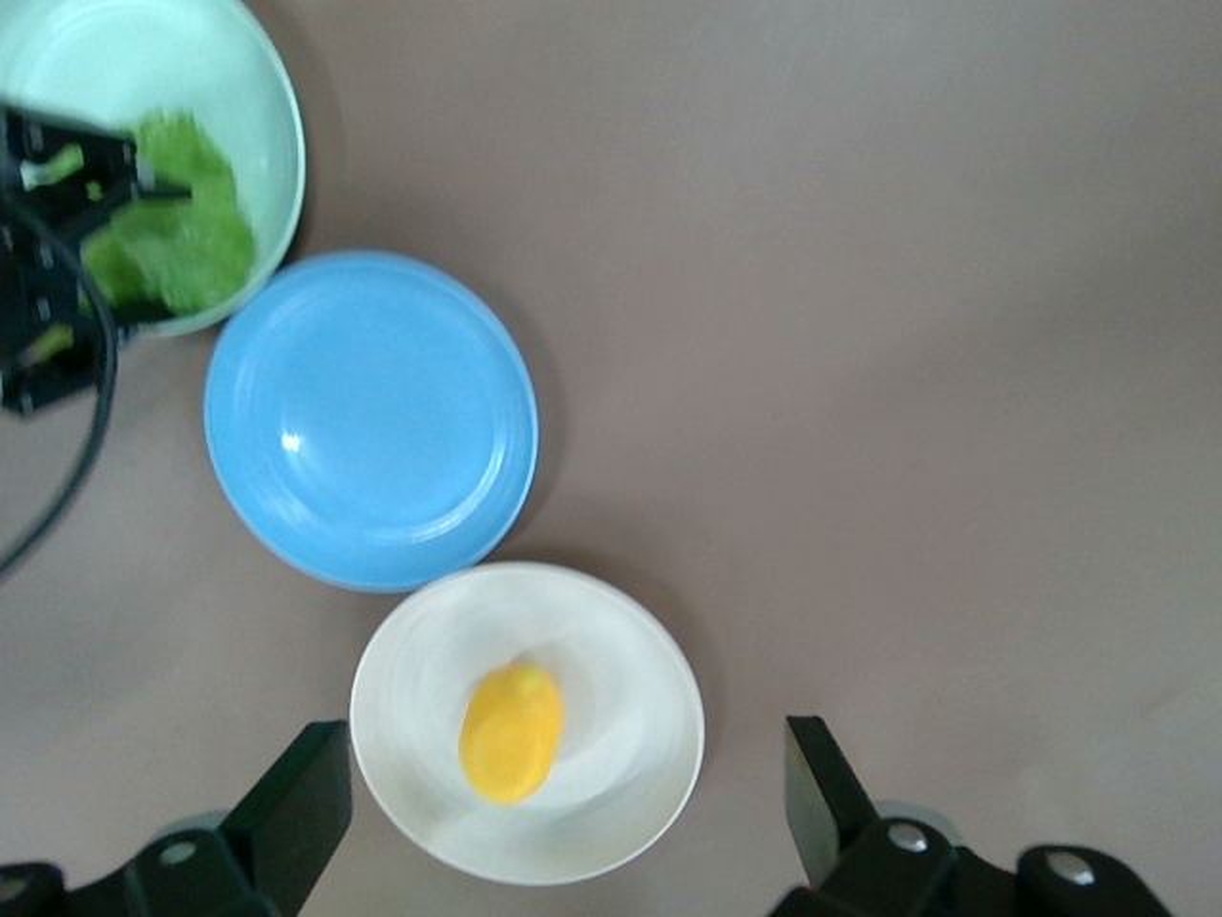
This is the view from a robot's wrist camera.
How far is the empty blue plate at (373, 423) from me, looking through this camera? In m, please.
It's about 0.441 metres away.
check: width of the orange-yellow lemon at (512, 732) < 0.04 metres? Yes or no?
No
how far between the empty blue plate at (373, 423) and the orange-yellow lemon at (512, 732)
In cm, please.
Looks like 19.9 centimetres.
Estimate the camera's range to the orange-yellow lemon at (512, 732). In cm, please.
That's 42.6 centimetres.
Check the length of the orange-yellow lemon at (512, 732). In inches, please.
3.3 inches, roughly.
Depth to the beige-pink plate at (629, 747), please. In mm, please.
It's about 483 millimetres away.
